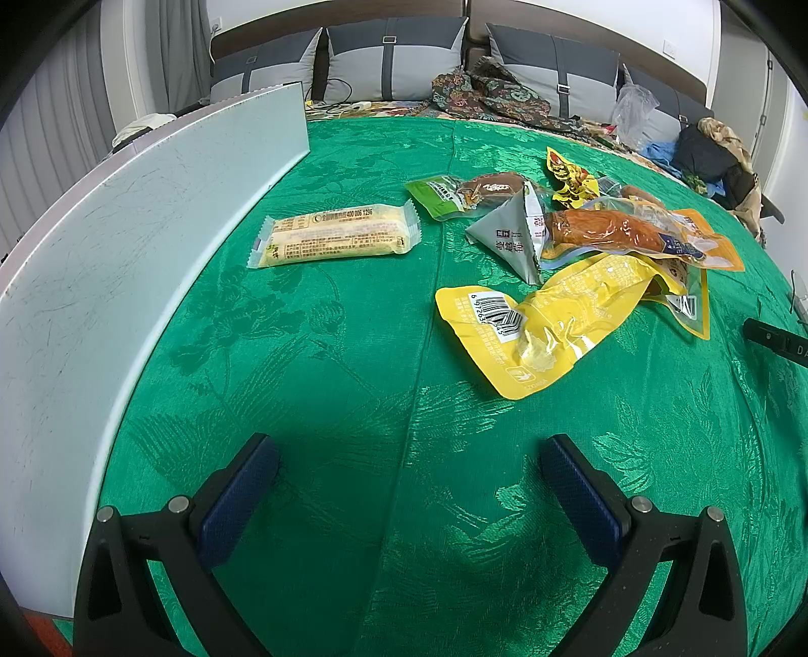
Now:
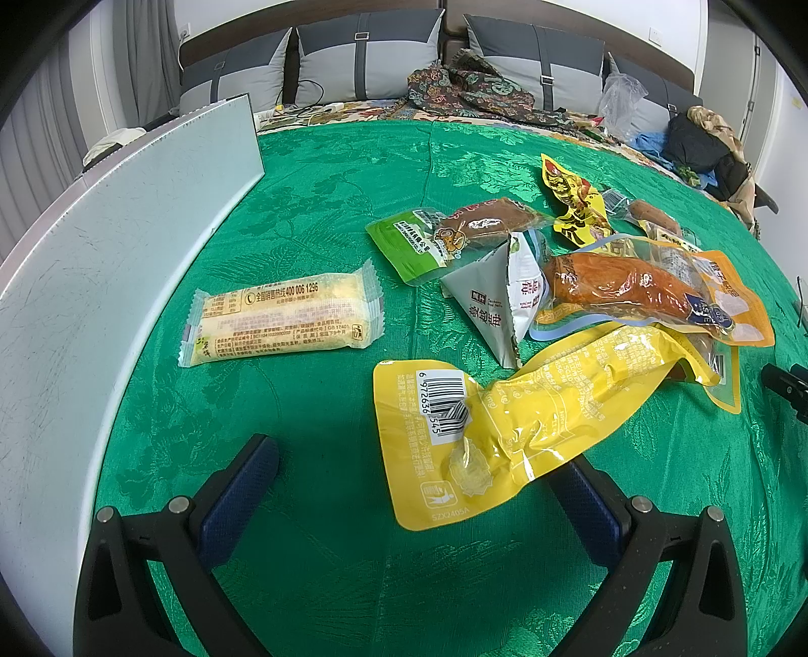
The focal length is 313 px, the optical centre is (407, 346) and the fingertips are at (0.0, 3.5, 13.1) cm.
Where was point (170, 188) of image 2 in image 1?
[242, 144]
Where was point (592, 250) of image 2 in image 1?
[581, 208]
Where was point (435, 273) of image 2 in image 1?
[455, 214]
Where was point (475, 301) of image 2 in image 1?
[500, 237]
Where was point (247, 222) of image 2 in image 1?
[300, 182]
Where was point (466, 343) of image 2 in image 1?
[481, 259]
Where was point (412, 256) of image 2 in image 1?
[440, 202]
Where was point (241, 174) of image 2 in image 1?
[293, 146]
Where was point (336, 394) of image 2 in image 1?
[381, 282]
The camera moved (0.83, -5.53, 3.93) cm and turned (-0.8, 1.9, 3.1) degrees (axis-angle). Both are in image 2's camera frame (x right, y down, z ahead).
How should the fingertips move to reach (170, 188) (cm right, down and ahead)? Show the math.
Match in image 1: (242, 144)
Lens distortion: too large to triangulate
Depth: about 14.2 cm
Right of the camera: about -15.8 cm
Down from the camera: about -10.5 cm
Offset = (right, down, depth) - fingertips = (-15.8, -10.5, 14.2) - (0.0, 3.5, 13.1) = (-15.8, -14.0, 1.1) cm
Between the fingers? no
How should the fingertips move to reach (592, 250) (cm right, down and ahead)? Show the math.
Match in image 1: (581, 208)
Lens distortion: too large to triangulate
Depth: about 15.2 cm
Right of the camera: about 10.7 cm
Down from the camera: about -5.5 cm
Offset = (right, down, depth) - fingertips = (10.7, -5.5, 15.2) - (0.0, 3.5, 13.1) = (10.7, -9.0, 2.1) cm
Between the fingers? no
